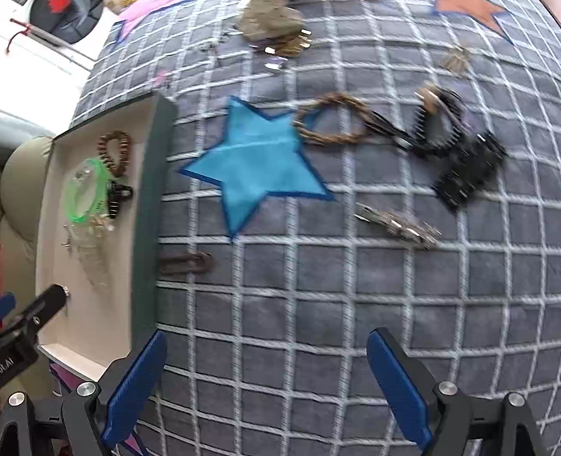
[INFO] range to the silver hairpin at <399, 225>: 0.18 metres.
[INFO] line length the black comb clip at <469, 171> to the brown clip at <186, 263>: 0.24 metres.
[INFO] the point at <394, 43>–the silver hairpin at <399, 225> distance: 0.18 metres.
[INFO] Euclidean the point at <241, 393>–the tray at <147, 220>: 0.17 metres.
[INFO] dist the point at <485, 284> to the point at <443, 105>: 0.13 metres.
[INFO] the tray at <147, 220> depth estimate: 0.22 metres.
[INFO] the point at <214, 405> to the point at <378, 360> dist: 0.18 metres.
